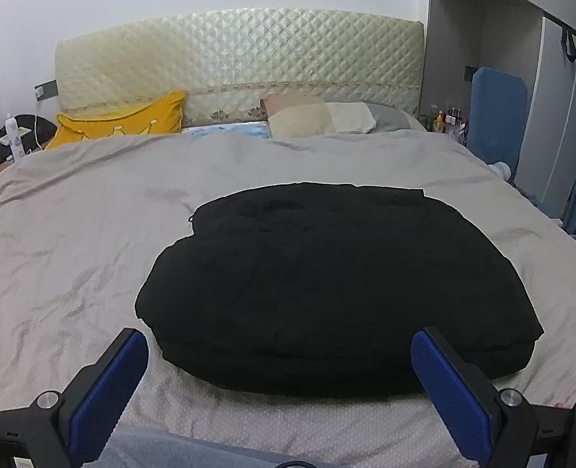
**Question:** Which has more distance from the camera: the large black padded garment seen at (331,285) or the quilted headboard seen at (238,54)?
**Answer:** quilted headboard

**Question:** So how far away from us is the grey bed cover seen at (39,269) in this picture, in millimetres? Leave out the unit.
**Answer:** 534

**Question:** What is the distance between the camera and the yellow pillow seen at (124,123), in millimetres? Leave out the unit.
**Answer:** 1136

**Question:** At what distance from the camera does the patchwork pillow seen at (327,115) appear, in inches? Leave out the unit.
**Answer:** 46.2

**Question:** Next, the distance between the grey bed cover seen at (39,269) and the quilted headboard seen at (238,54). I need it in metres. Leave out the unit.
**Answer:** 1.148

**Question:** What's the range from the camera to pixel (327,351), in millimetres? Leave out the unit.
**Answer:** 303

